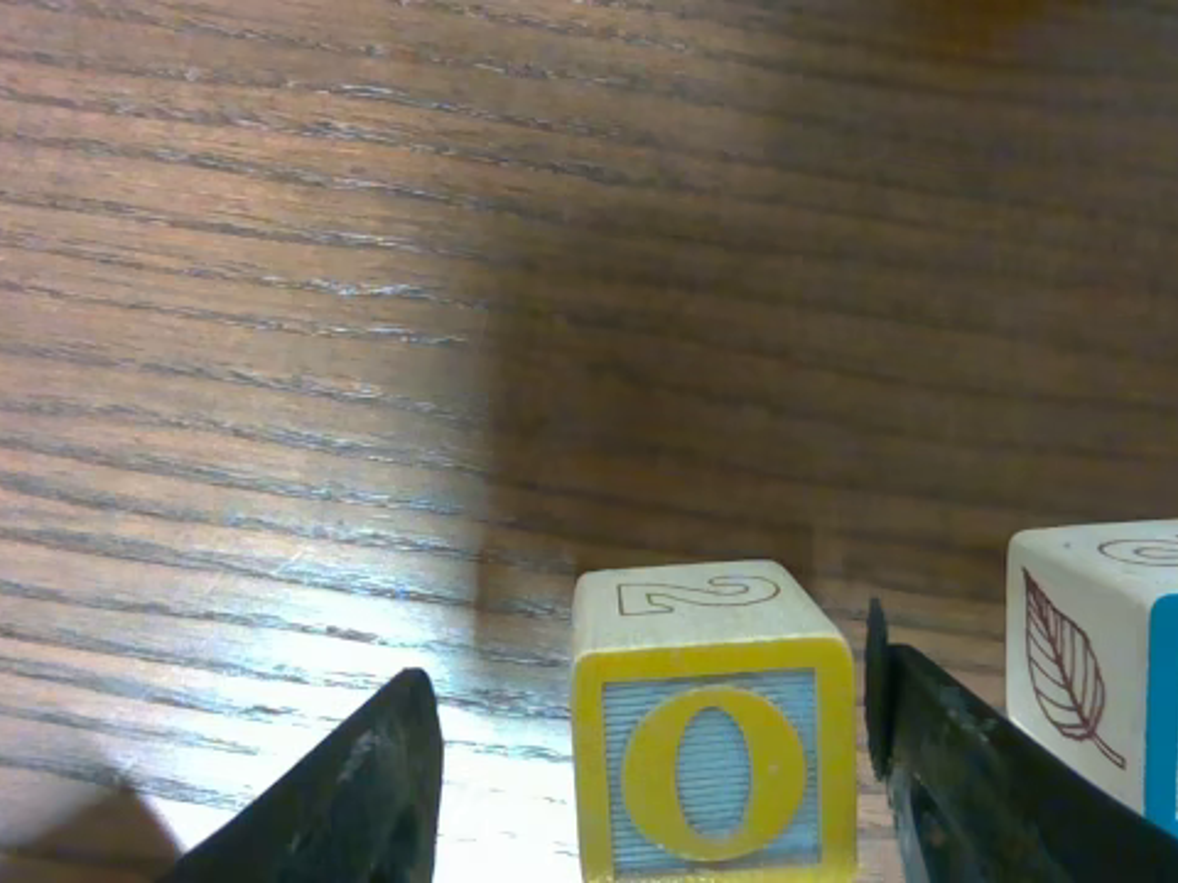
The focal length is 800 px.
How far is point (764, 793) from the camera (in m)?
0.08
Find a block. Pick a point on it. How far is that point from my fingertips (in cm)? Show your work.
Where the fingertips would meet: pixel (635, 730), depth ≈ 9.5 cm
Block: pixel (712, 658), depth ≈ 8.2 cm
Forward = object depth − fingertip depth = 8.2 − 9.5 = -1.3 cm
Right of the fingertips ≈ 0.8 cm
Down from the fingertips ≈ -1.2 cm
Straight-line distance = √(forward² + right² + down²) = √((-1.3)² + 0.8² + (-1.2)²) = 1.9 cm
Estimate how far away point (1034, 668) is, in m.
0.11
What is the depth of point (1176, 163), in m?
0.11
